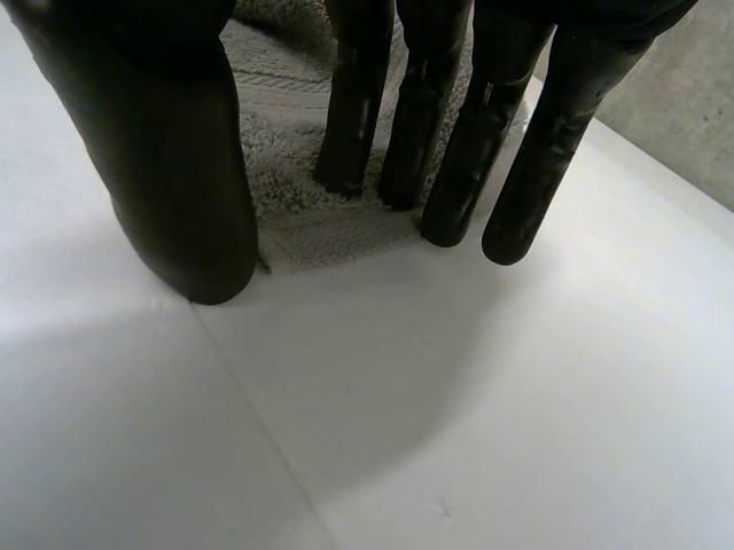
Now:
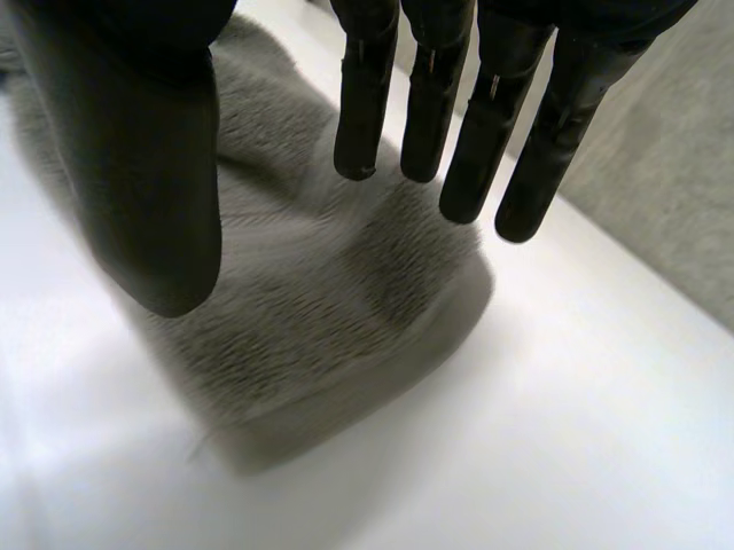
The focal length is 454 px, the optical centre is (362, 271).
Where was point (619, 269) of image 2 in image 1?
[658, 177]
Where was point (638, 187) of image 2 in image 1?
[674, 97]
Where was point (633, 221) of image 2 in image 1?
[669, 134]
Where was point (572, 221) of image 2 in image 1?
[608, 139]
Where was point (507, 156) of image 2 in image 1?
[534, 79]
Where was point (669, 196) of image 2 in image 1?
[708, 103]
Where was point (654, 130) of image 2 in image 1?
[692, 33]
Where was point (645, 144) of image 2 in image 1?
[682, 50]
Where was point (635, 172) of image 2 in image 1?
[671, 81]
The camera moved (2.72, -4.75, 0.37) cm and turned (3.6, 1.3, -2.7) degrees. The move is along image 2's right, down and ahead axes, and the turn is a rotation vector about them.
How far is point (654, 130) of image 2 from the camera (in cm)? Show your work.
Match in image 1: (692, 33)
Lens distortion: small
Without the rotation = (692, 33) rotated by (-3.6, -1.3, 2.7) degrees = (677, 86)
Disparity in y = 86 - 130 = -44 px
Pixels from centre = 86 - 271 = -185 px
Depth = (focal length * move down - pixels from centre * move ahead) / disparity = (454 * (-4.75) - (-185) * 0.37) / (-44) = (-2156.5 - (-68.45)) / (-44) = -2088.05 / (-44) = 47.5 cm
